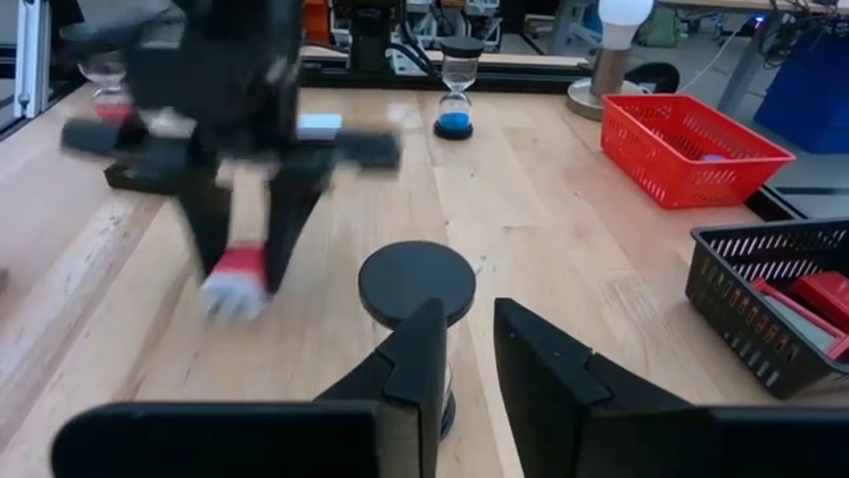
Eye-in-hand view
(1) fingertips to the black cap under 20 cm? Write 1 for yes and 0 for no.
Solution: 0
